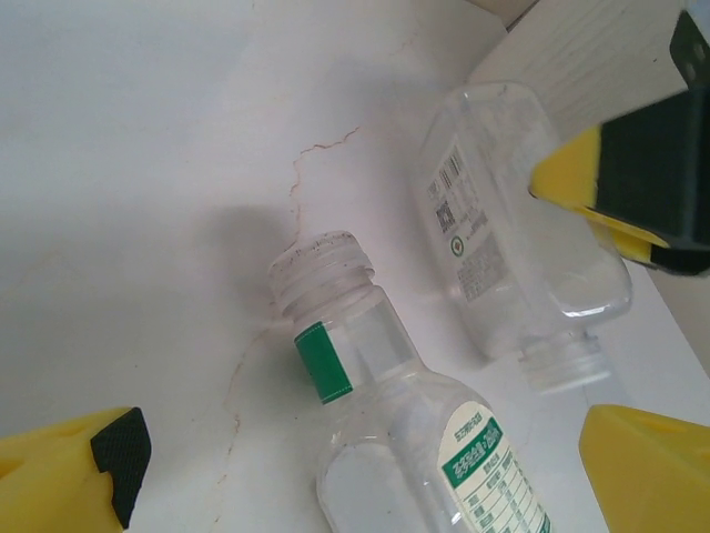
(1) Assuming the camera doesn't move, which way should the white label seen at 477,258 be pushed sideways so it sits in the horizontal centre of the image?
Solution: Left
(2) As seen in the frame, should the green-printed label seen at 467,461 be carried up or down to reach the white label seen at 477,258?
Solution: Up
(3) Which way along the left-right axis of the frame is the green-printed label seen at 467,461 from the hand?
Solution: Right
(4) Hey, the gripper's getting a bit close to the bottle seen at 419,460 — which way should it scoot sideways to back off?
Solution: Left
